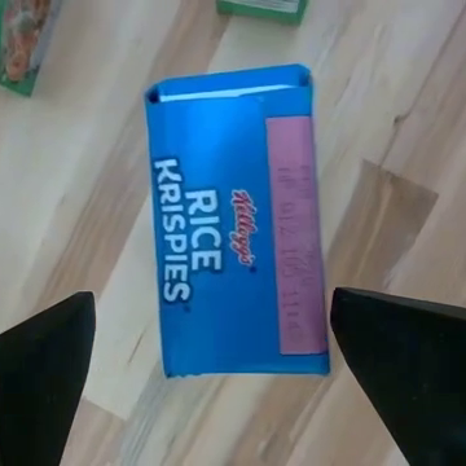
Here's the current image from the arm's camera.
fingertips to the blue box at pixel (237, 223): 2.7 centimetres
